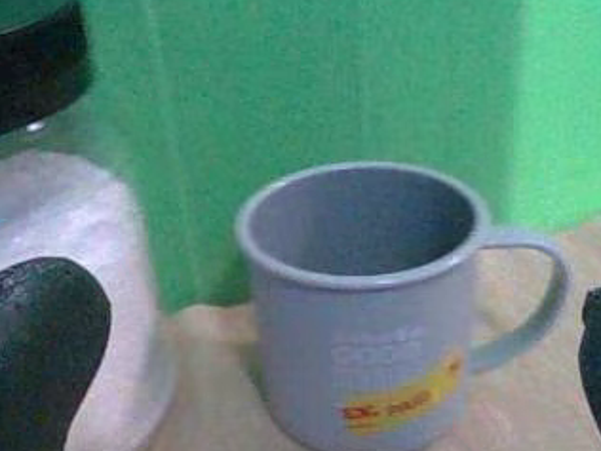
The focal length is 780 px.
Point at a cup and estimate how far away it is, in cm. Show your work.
Location: (360, 250)
Edge pixels: (386, 162), (435, 437)
Span in pixels = sqrt((435 - 386)^2 + (437 - 162)^2) = 279 px
Actual span ≈ 10.1 cm
Distance from the camera = focal length * actual span / span in pixels = 780 * 10.1 / 279 = 28.2 cm
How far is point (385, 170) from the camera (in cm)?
28.9
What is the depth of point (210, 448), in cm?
28.8
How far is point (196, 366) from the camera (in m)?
0.323
